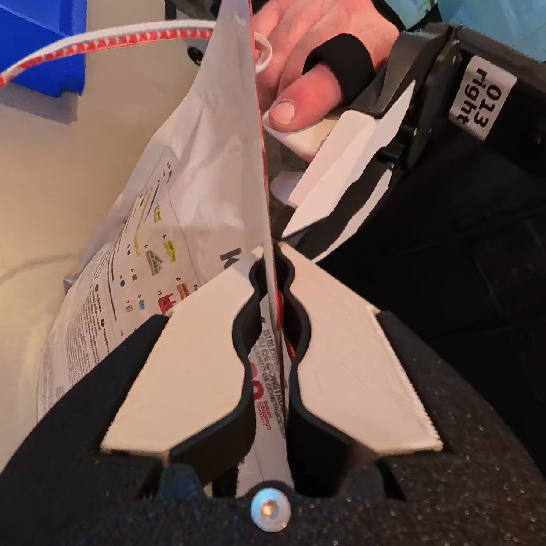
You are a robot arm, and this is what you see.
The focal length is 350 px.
depth of the red-and-grey printed plastic bag seen at (203, 181)
6 inches
Point (134, 295) and point (386, 534): which is further from the camera?
Point (134, 295)
From the camera's point of view, is point (542, 47) more than 200 inches away?
No
Is point (56, 208) more distant from the camera than 8 inches?
Yes
Give me the range from the camera to point (117, 374).
3 inches
Work out how far point (420, 63) is from the camera's viewpoint.
6 inches
